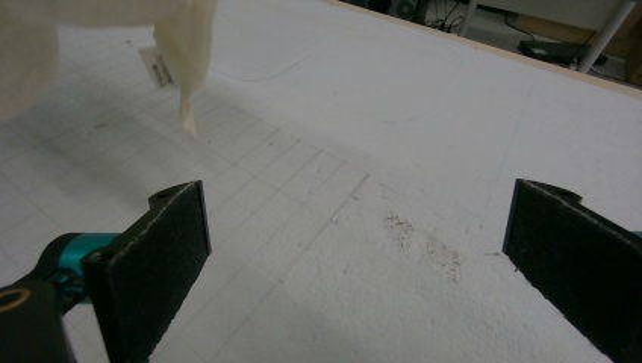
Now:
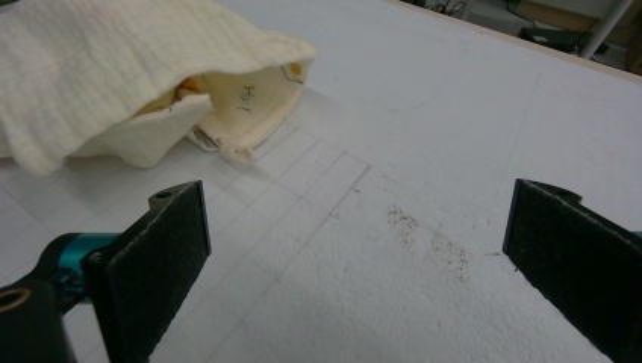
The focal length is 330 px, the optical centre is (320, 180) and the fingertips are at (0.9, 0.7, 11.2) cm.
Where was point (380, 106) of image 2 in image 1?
[378, 119]
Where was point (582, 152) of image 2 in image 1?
[573, 160]
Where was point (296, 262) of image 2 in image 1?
[298, 264]
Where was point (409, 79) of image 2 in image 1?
[405, 93]
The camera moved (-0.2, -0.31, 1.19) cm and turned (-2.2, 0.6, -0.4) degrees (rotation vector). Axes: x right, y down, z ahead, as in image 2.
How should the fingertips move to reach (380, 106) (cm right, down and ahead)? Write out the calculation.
Match in image 1: (378, 119)
Lens distortion: small
Without the rotation = (378, 119) rotated by (2.2, -0.6, 0.4) degrees = (375, 106)
Parallax in x = 375 − 380 = -5 px, too small to triangulate
Depth ≈ 25.5 cm
Right of the camera = (x − centre x) × depth ÷ focal length = (380 − 320) × 25.5 ÷ 330 = 4.6 cm
Down from the camera = (y − centre y) × depth ÷ focal length = (106 − 180) × 25.5 ÷ 330 = -5.7 cm
From the fingertips = (right, down, depth) − fingertips = (4.6, -5.7, 25.5) − (0.9, 0.7, 11.2) = (3.7, -6.4, 14.3) cm
Between the fingers? no
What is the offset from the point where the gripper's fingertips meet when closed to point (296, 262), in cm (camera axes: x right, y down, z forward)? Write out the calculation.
Match in image 1: (298, 264)
Lens distortion: small
Without the rotation = (298, 264) rotated by (2.2, -0.6, 0.4) degrees = (294, 251)
Parallax in y = 251 − 262 = -11 px
Pixels from centre = 251 − 180 = 71 px
Depth = (focal length × move down − pixels from centre × move ahead) ÷ parallax = (330 × (-0.31) − 71 × 1.19) ÷ (-11) = (-102.3 − 84.49) ÷ (-11) = -186.79 ÷ (-11) = 17.0 cm
Right of the camera = (x − centre x) × depth ÷ focal length = (296 − 320) × 17.0 ÷ 330 = -1.2 cm
Down from the camera = (y − centre y) × depth ÷ focal length = (262 − 180) × 17.0 ÷ 330 = 4.2 cm
From the fingertips = (right, down, depth) − fingertips = (-1.2, 4.2, 17.0) − (0.9, 0.7, 11.2) = (-2.1, 3.5, 5.8) cm
Between the fingers? no
